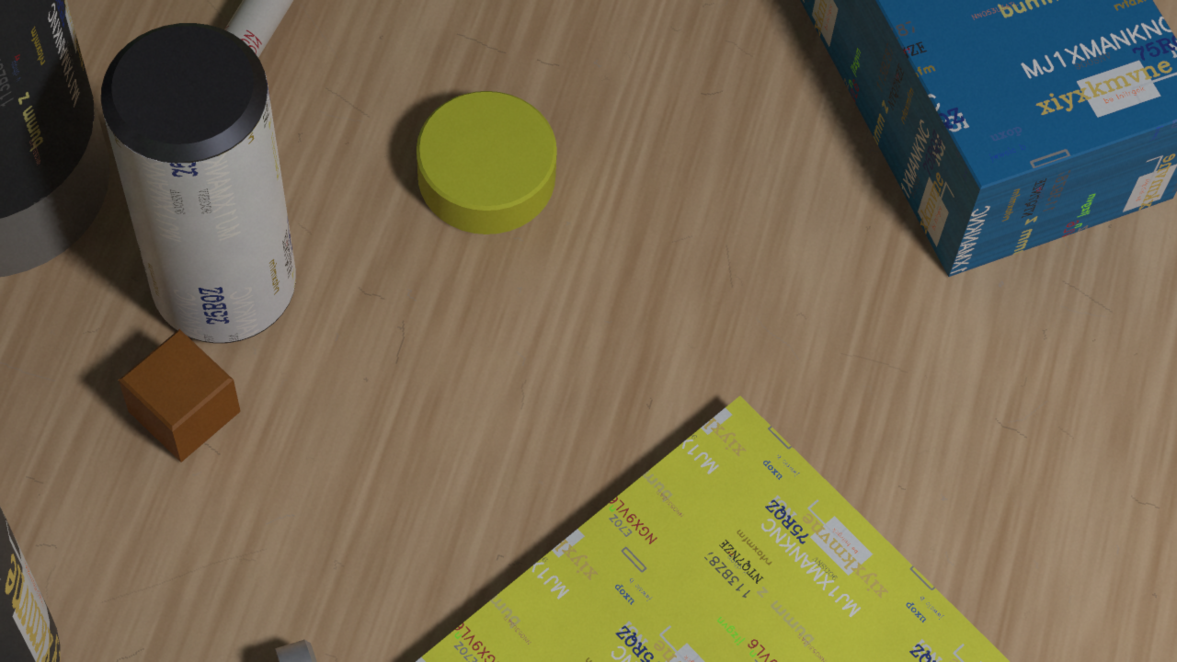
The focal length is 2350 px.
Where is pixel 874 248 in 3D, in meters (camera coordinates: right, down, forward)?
(0.108, -0.031, 0.886)

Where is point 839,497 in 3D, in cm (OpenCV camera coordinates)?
(8.8, 5.8, 82.3)

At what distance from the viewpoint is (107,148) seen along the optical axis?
893 millimetres

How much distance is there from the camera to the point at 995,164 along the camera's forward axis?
828 millimetres

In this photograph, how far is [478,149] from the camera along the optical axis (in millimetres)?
875

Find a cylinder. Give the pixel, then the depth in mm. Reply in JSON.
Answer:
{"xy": [486, 162], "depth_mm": 873}

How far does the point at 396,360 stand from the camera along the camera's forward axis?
0.856 meters

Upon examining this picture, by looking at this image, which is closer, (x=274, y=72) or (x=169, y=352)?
(x=169, y=352)

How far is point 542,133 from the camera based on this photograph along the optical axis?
2.886 ft

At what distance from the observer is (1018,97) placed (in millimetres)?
841

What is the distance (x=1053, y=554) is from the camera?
83.1cm

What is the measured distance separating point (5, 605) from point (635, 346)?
0.842ft

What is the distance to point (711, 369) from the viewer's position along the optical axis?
2.820 ft

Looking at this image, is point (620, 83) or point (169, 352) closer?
point (169, 352)

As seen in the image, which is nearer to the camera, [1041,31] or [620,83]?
[1041,31]

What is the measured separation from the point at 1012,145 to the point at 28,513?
370mm

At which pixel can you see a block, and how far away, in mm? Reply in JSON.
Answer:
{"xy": [180, 395], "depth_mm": 815}

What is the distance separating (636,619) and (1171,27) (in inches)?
13.29
